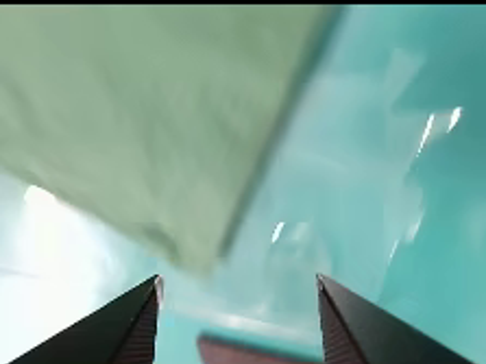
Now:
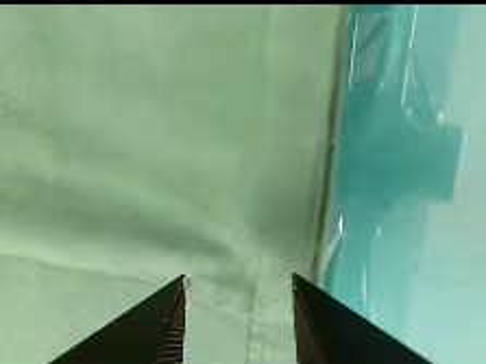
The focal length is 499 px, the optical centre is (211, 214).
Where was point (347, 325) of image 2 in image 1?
on the gripper
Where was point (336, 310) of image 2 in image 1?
on the gripper
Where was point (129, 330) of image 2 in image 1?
on the gripper
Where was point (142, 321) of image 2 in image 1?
on the gripper
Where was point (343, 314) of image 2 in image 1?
on the gripper
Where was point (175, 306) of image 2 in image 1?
on the gripper
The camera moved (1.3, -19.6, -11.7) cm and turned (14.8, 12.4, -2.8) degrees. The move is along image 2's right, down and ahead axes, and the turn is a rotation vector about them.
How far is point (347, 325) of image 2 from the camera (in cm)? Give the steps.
Match in image 1: it moves with the camera, so can't triangulate
Depth: about 12.6 cm
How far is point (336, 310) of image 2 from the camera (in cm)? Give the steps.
Match in image 1: it moves with the camera, so can't triangulate
Depth: about 13.6 cm
